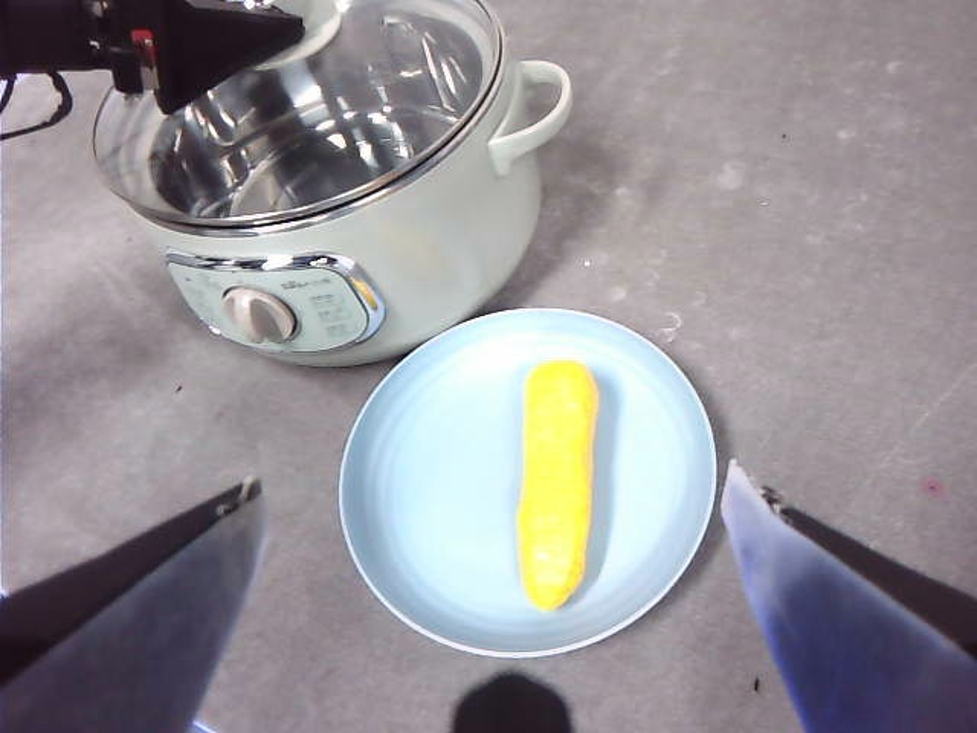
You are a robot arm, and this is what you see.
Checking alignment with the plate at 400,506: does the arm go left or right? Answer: Left
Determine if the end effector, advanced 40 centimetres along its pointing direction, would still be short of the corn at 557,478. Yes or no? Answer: No
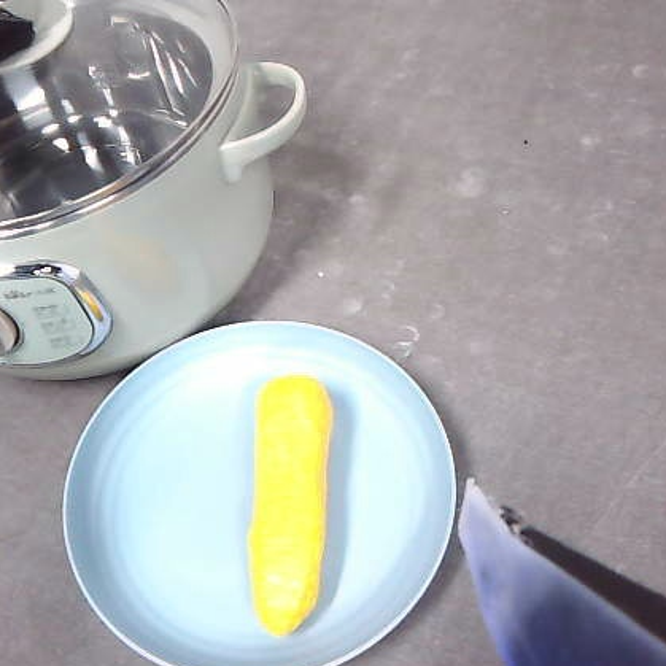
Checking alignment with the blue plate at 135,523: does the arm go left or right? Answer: Left
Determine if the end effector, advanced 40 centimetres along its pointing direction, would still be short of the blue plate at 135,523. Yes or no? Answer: No
